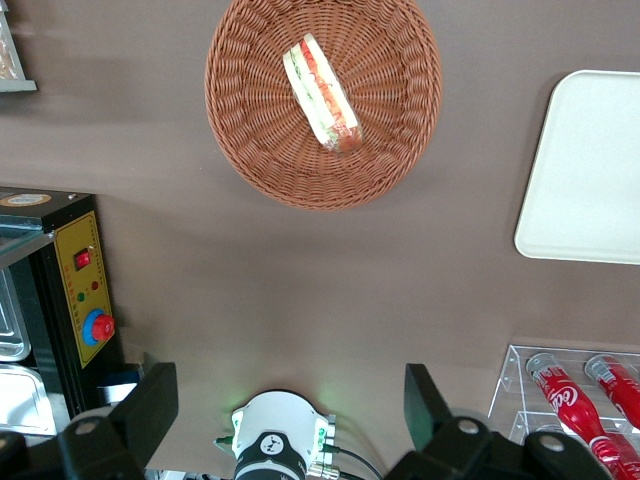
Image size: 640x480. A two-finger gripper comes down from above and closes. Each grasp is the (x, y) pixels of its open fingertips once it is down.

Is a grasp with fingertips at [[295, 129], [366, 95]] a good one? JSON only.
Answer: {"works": true}

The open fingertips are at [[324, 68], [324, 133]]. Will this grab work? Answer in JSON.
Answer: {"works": false, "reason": "finger_hits_object"}

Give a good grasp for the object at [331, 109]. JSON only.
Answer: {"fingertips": [[298, 122], [353, 86]]}

